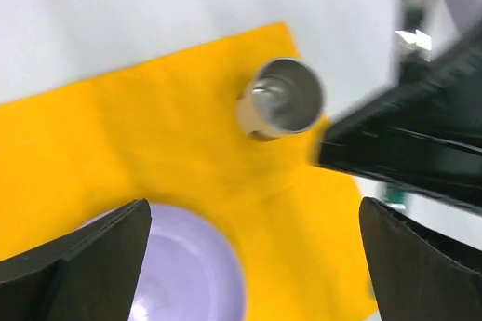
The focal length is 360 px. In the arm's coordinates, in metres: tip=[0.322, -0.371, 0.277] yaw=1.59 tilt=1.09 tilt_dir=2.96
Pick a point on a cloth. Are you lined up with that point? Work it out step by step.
Cloth: at (42, 163)
Going straight down, the gripper lands at: (172, 219)
Gap right in the picture ≈ -0.125 m
Gap up in the picture ≈ 0.053 m
Picture right, in the arm's axes = (cos(yaw), sin(yaw)) = (cos(1.59), sin(1.59)) = (-0.019, 1.000)
Picture up, in the arm's axes = (-sin(yaw), cos(yaw)) = (-1.000, -0.019)
Move = gap right × picture right + gap up × picture up = -0.125 × (-0.019, 1.000) + 0.053 × (-1.000, -0.019) = (-0.051, -0.126) m
New position = tip + move = (0.322, -0.371) + (-0.051, -0.126) = (0.271, -0.497) m
Length of the move = √((-0.051)² + (-0.126)²) = 0.136 m
Lined up (within 0.02 m)? 0.136 ≥ 0.02, so no
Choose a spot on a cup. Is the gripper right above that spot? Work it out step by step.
Cup: at (281, 100)
Going straight down, the gripper lands at: (172, 219)
Gap right in the picture ≈ 0.116 m
Gap up in the picture ≈ 0.134 m
Picture right, in the arm's axes = (cos(yaw), sin(yaw)) = (cos(1.59), sin(1.59)) = (-0.019, 1.000)
Picture up, in the arm's axes = (-sin(yaw), cos(yaw)) = (-1.000, -0.019)
Move = gap right × picture right + gap up × picture up = 0.116 × (-0.019, 1.000) + 0.134 × (-1.000, -0.019) = (-0.136, 0.113) m
New position = tip + move = (0.322, -0.371) + (-0.136, 0.113) = (0.186, -0.258) m
Length of the move = √((-0.136)² + 0.113²) = 0.177 m
Lined up (within 0.02 m)? 0.177 ≥ 0.02, so no
